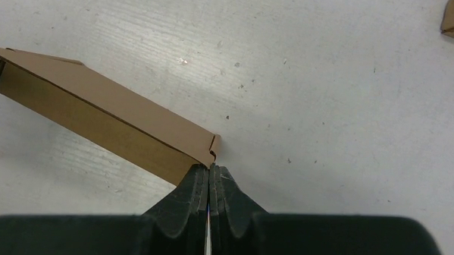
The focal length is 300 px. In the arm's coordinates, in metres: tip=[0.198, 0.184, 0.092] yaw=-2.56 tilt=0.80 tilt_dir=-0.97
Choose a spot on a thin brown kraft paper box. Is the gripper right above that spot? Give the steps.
Thin brown kraft paper box: pixel (448, 22)
Spot straight below the gripper: (207, 139)
Gap right in the image: about 0.184 m
Gap up in the image: about 0.089 m
Image right, in the arm's axes = (cos(yaw), sin(yaw)) = (cos(-2.56), sin(-2.56)) = (-0.836, -0.549)
Image up, in the arm's axes = (-sin(yaw), cos(yaw)) = (0.549, -0.836)
Move = gap right * image right + gap up * image up = 0.184 * (-0.836, -0.549) + 0.089 * (0.549, -0.836) = (-0.105, -0.175) m
New position = tip + move = (0.198, 0.184) + (-0.105, -0.175) = (0.093, 0.009) m
Distance to move = sqrt((-0.105)^2 + (-0.175)^2) = 0.204 m
Lined up (within 0.02 m)? 0.204 >= 0.02, so no
